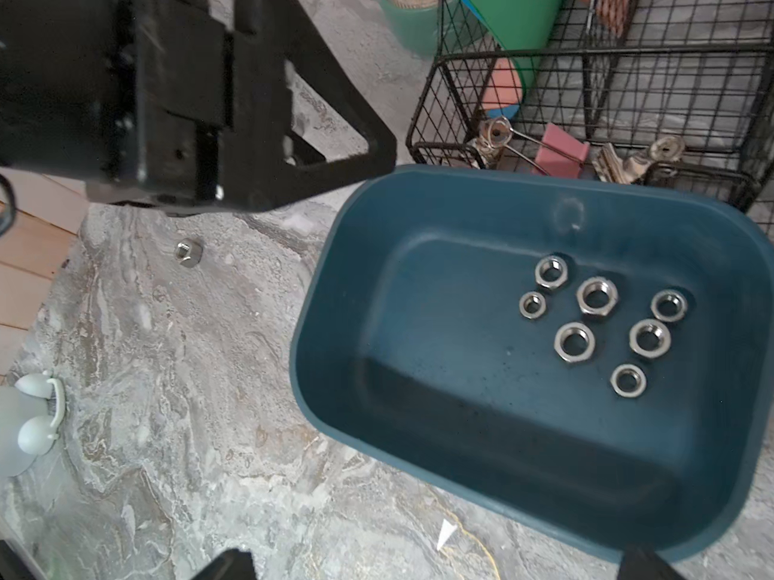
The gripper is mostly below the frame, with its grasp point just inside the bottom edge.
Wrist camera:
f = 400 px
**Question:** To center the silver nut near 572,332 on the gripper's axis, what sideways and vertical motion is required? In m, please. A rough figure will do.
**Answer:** Right 0.08 metres / down 0.02 metres.

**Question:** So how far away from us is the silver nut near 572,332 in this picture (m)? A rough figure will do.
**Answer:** 0.26 metres.

